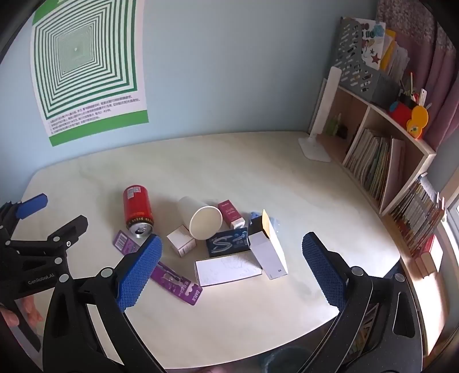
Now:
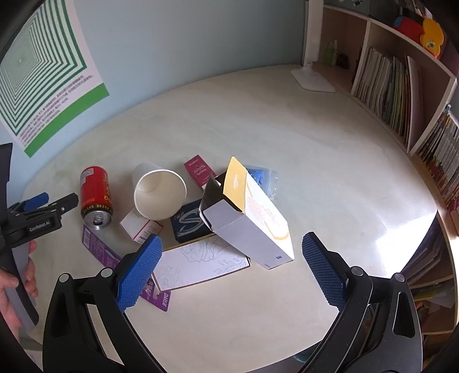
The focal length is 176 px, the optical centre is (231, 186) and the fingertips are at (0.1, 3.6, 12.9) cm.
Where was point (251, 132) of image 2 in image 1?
[263, 189]
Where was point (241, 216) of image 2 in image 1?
[268, 241]
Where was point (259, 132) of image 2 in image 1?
[268, 189]
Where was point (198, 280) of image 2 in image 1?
[229, 280]
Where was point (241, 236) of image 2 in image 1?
[264, 253]
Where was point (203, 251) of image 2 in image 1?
[235, 262]
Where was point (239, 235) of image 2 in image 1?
[263, 252]
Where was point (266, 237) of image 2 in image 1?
[277, 255]
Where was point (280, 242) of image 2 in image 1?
[282, 260]
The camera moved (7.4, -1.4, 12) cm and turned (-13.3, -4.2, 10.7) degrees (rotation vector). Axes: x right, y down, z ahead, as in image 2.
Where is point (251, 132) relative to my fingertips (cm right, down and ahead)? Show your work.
Match in image 1: (263, 189)
Lens distortion: small
Corrected for the turn = (263, 189) rotated by (13.3, 4.2, -10.7) degrees = (274, 140)
Parallax in x = 274 - 251 = 23 px
Pixels from centre = 274 - 231 = 43 px
Depth = (focal length * move right - pixels from centre * move ahead) / parallax = (176 * 7.4 - 43 * 12) / 23 = (1302.4 - 516) / 23 = 786.4 / 23 = 34.2 cm
Right of the camera ~ 3.9 cm
Down from the camera ~ -10.8 cm
Offset = (right, down, depth) - fingertips = (3.9, -10.8, 34.2) - (0.1, 3.6, 12.9) = (3.8, -14.4, 21.3) cm
If I closed now, would that point be between the fingertips? no
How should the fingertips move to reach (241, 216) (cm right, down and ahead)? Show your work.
Match in image 1: (268, 241)
Lens distortion: small
Corrected for the turn = (268, 241) rotated by (13.3, 4.2, -10.7) degrees = (286, 191)
Parallax in x = 286 - 241 = 45 px
Pixels from centre = 286 - 231 = 55 px
Depth = (focal length * move right - pixels from centre * move ahead) / parallax = (176 * 7.4 - 55 * 12) / 45 = (1302.4 - 660) / 45 = 642.4 / 45 = 14.3 cm
Right of the camera = (x - centre x) * depth / focal length = (241 - 231) * 14.3 / 176 = 0.8 cm
Down from the camera = (y - centre y) * depth / focal length = (216 - 186) * 14.3 / 176 = 2.4 cm
Offset = (right, down, depth) - fingertips = (0.8, 2.4, 14.3) - (0.1, 3.6, 12.9) = (0.7, -1.2, 1.4) cm
If I closed now, would that point be between the fingertips? no
